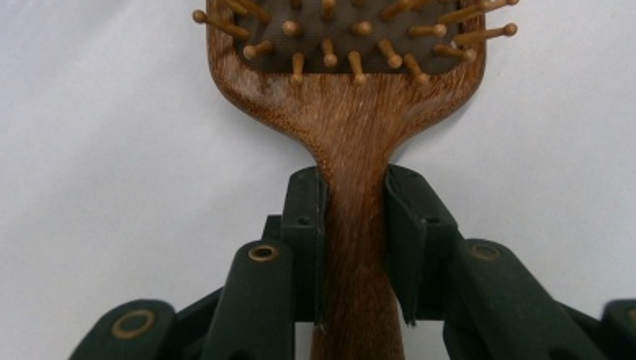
The brush handle @ (355, 251) is how far from the camera in inches? Format: JSON
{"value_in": 3.3}

Of the spot at pixel (74, 40) and the spot at pixel (362, 346), which has the smaller depth? Format: JSON
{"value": "spot at pixel (362, 346)"}

Tell me the distance between the camera and the spot at pixel (247, 319). Measure in inches. Format: JSON
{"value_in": 2.1}

So how far away from us is the spot at pixel (190, 208) in this picture in inches? Format: JSON
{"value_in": 4.5}

Does the gap between the lens and the spot at pixel (491, 56) exceed 3 in? Format: JSON
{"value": true}

I need to know which is nearer the camera, the spot at pixel (306, 179) or the spot at pixel (161, 205). Format: JSON
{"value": "spot at pixel (306, 179)"}

Based on this photo, what's the distance between the brush handle @ (355, 251) and the spot at pixel (74, 40) in inches? Format: JSON
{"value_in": 4.8}

